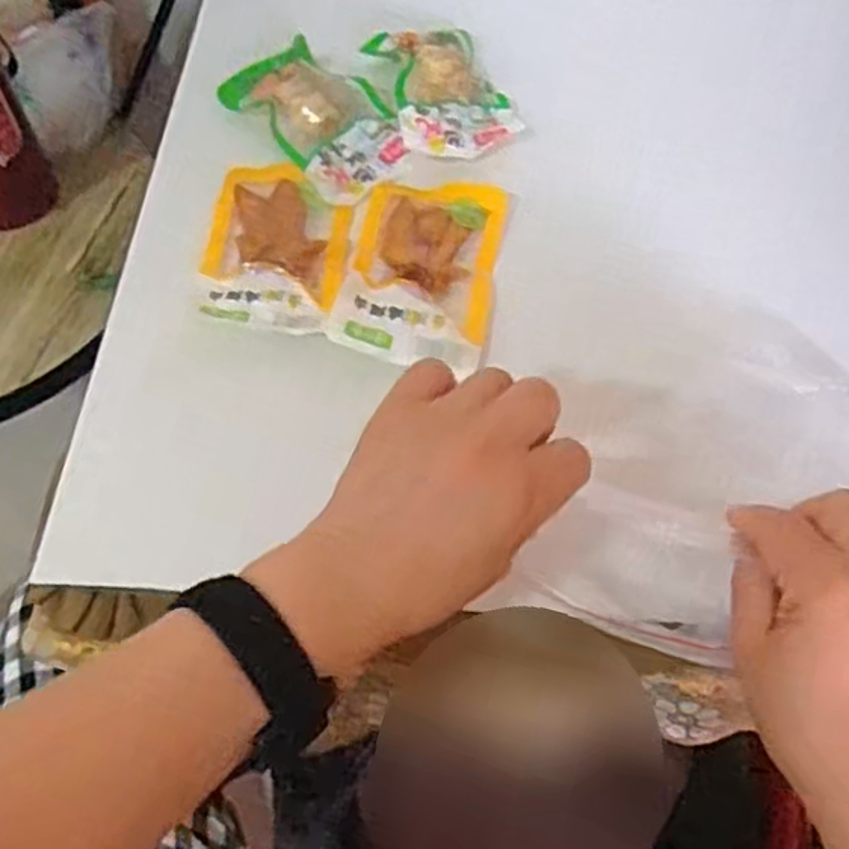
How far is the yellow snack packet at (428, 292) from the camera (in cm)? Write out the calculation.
Endpoints: (438, 185), (401, 365)
Real size ≈ 10.4 cm
Apparent size = sqrt((438 - 401)^2 + (365 - 185)^2) = 184 px
Focal length ≈ 900 px
Distance from the camera = focal length * real size / apparent size = 900 * 10.4 / 184 = 50.9 cm
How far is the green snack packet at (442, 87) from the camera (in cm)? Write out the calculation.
Endpoints: (404, 30), (475, 159)
Real size ≈ 9.6 cm
Apparent size = sqrt((475 - 404)^2 + (159 - 30)^2) = 147 px
Distance from the camera = focal length * real size / apparent size = 900 * 9.6 / 147 = 58.8 cm
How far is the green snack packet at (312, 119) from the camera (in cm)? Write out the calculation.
Endpoints: (258, 60), (387, 179)
Real size ≈ 11.0 cm
Apparent size = sqrt((387 - 258)^2 + (179 - 60)^2) = 176 px
Distance from the camera = focal length * real size / apparent size = 900 * 11.0 / 176 = 56.2 cm
